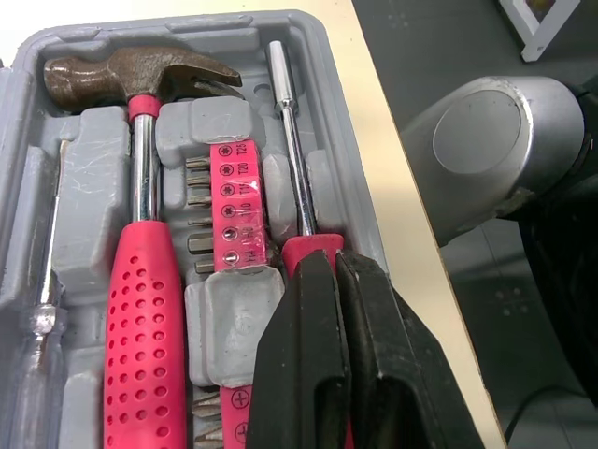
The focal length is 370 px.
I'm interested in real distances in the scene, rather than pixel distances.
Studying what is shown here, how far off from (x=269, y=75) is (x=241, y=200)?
0.063 metres

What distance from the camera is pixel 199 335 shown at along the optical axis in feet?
0.342

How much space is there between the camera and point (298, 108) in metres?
0.141

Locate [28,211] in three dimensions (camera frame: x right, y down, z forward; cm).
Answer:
(-8.6, -0.5, 11.4)

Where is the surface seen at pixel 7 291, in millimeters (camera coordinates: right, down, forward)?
(-84, 18, 105)

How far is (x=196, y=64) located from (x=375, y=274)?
0.350ft

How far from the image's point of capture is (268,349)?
64mm

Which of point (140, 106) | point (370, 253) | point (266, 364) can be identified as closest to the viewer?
point (266, 364)

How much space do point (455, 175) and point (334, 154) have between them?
142 millimetres

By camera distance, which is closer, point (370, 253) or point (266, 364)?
point (266, 364)

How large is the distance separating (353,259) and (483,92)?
0.195 metres

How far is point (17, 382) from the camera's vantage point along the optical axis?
0.326 ft

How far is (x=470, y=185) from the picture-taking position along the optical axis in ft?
0.758

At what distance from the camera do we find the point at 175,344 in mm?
101

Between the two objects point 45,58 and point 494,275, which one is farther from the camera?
point 494,275

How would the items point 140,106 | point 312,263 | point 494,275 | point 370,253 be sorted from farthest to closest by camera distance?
1. point 494,275
2. point 140,106
3. point 370,253
4. point 312,263

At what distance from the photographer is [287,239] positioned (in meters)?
0.118

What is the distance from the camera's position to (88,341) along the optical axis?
10.8 centimetres

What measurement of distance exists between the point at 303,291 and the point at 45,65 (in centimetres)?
13.9

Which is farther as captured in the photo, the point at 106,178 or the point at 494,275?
the point at 494,275

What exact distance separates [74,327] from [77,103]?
0.085m

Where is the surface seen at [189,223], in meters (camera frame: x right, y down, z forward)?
(-0.036, -0.002, 0.119)

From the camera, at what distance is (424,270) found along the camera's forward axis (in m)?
0.130
